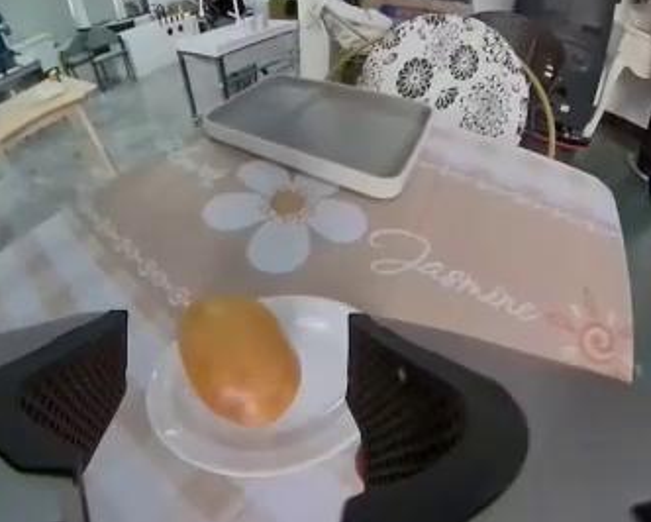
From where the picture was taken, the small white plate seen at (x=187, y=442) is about 7.2 inches away.
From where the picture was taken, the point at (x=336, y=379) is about 9.0 inches away.
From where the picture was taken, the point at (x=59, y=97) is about 36.4 inches away.
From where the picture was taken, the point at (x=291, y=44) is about 64.8 inches away.
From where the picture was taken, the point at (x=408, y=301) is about 10.9 inches away.
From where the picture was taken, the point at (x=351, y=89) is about 18.2 inches away.
